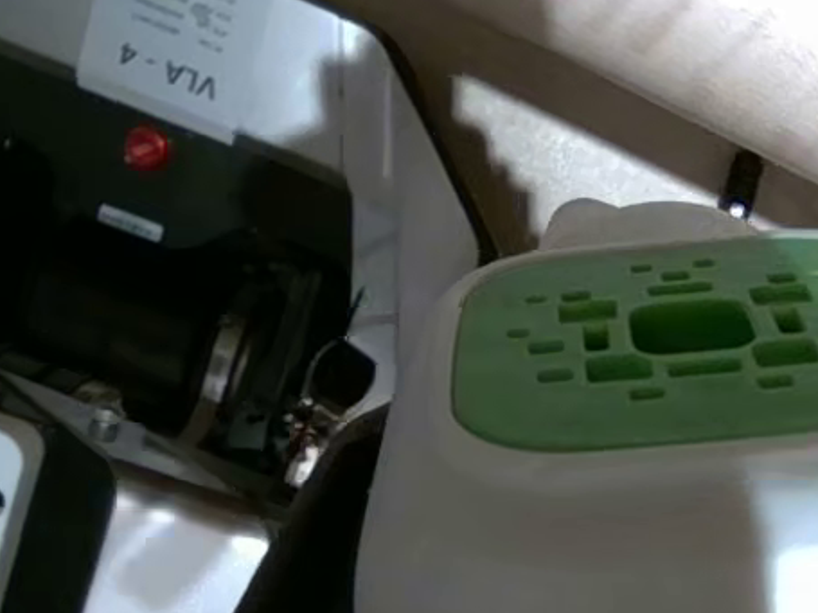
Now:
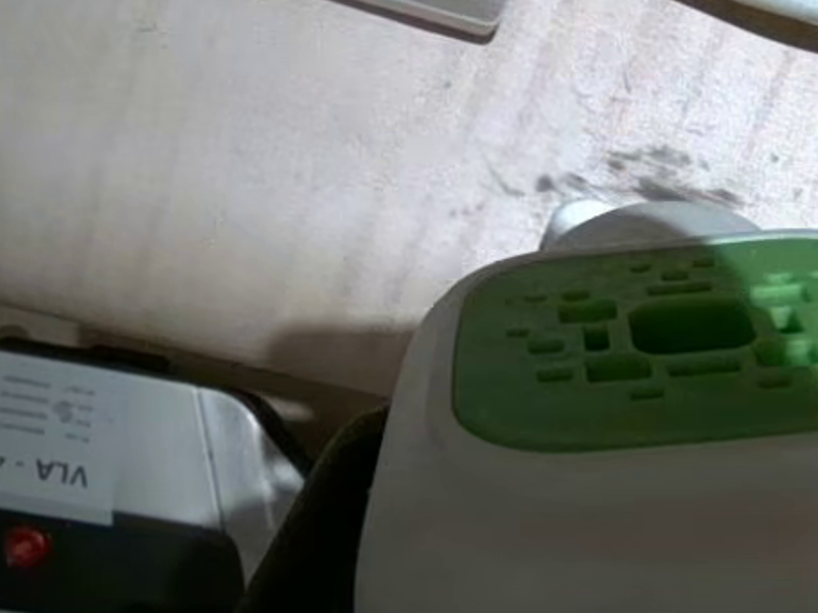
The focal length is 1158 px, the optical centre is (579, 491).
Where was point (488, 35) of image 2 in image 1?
out of view
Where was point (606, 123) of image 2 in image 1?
out of view
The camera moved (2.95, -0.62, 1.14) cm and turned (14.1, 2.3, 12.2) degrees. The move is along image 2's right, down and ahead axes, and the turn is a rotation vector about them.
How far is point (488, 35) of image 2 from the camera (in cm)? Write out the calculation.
Match in image 1: out of view, so can't triangulate
Estimated depth ≈ 27.4 cm
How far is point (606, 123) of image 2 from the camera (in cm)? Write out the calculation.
Match in image 1: out of view, so can't triangulate
Estimated depth ≈ 27.8 cm
